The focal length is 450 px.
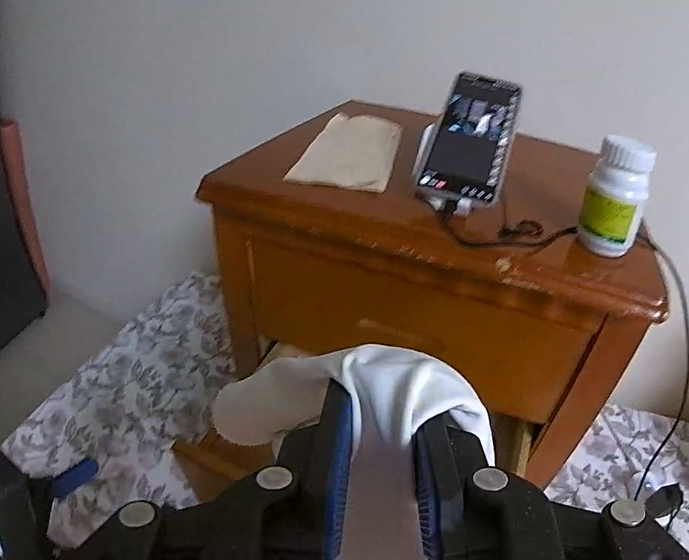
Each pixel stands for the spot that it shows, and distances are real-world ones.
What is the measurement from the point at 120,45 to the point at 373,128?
76.2cm

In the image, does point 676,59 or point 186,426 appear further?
point 186,426

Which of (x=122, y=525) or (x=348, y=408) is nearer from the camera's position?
(x=122, y=525)

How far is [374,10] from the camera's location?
65.9cm

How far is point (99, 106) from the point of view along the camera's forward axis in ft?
3.397

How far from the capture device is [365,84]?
73.8cm

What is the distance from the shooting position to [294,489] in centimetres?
8.0

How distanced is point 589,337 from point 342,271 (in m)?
0.262

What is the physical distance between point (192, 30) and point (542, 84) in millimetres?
701

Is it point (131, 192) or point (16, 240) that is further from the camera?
point (16, 240)

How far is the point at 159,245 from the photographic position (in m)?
1.211

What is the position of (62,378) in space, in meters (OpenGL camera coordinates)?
(-1.003, -0.350, -1.349)

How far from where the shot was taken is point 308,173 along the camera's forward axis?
469mm

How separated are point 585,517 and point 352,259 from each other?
0.396m

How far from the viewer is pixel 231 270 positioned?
0.536 m

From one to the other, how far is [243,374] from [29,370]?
1262mm

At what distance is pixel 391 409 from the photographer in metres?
0.108

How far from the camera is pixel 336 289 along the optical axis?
493 millimetres

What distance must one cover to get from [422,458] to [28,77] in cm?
163.5

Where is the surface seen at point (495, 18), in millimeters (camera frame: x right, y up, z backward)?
(229, 407, -588)

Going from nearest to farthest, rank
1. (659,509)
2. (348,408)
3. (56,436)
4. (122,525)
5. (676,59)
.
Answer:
(122,525), (348,408), (676,59), (659,509), (56,436)

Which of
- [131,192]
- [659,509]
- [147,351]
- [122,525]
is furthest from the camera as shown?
[131,192]

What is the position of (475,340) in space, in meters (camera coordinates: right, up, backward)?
(0.136, -0.064, -0.453)
